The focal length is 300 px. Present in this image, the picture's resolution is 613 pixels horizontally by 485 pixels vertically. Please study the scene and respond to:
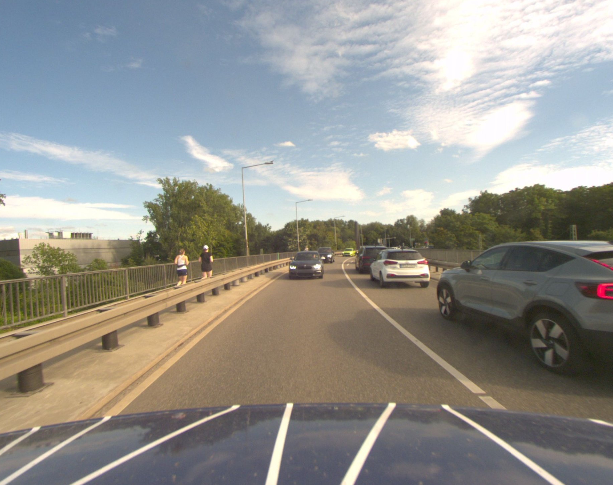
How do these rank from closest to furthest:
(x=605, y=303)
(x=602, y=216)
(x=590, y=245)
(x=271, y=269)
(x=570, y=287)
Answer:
(x=605, y=303), (x=570, y=287), (x=271, y=269), (x=590, y=245), (x=602, y=216)

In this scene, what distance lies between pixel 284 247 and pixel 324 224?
1182cm

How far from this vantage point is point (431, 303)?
354 inches

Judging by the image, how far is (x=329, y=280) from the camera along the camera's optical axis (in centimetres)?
1553

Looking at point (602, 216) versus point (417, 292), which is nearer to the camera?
point (417, 292)

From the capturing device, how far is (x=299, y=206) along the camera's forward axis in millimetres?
47339

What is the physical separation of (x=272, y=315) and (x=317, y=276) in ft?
29.4

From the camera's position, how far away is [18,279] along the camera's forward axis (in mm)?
59349

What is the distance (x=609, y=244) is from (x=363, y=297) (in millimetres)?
72627

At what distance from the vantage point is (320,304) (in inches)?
352

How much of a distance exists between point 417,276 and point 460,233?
70327mm

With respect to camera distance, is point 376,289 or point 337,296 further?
point 376,289

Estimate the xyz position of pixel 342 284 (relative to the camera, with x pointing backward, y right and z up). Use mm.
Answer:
(-13862, 1568, -1924)

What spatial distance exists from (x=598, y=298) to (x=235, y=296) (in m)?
8.91

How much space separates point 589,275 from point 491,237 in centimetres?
8390

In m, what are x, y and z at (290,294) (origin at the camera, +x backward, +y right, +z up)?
(-11.20, -0.64, -1.94)

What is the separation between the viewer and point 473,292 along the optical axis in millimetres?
5340

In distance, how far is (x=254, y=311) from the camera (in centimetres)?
814

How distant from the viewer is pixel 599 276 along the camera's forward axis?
11.6 feet

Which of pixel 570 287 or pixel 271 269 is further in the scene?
pixel 271 269

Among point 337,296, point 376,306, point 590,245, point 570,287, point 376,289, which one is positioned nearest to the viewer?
point 570,287

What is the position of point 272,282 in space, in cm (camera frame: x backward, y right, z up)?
(-1488, -178, -200)

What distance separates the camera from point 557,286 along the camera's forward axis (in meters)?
3.77
